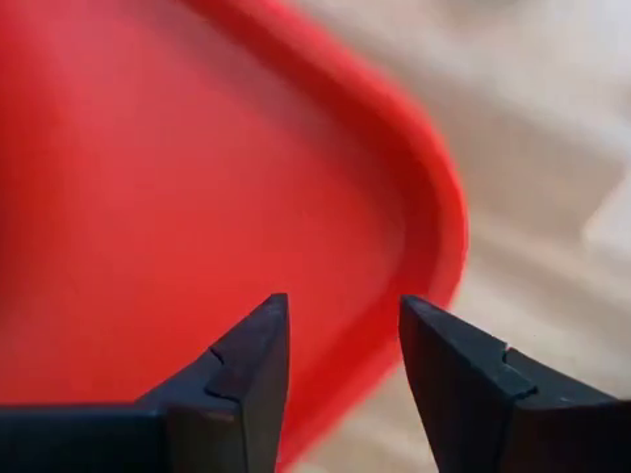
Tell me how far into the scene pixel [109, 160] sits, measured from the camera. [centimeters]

18.6 centimeters

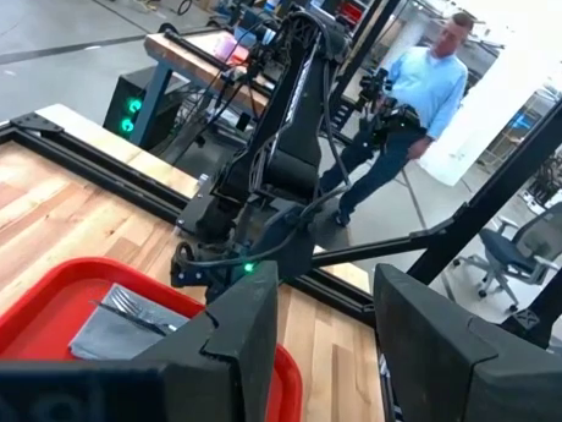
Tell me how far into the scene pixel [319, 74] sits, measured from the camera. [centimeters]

50.3 centimeters

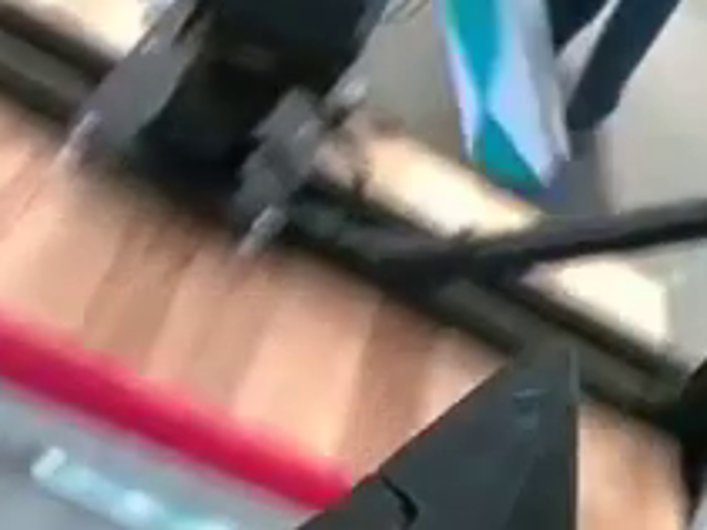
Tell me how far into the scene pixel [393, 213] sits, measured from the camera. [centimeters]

73.4 centimeters

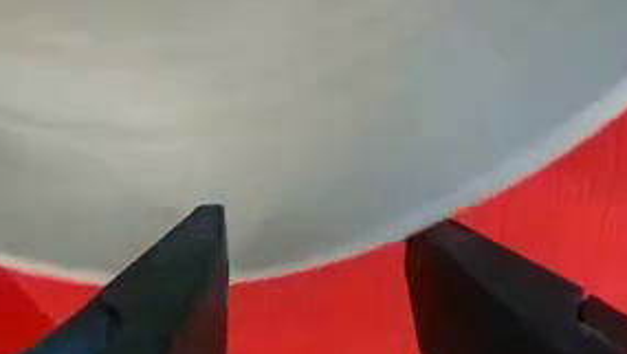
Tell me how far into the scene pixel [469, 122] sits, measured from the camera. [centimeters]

9.5 centimeters

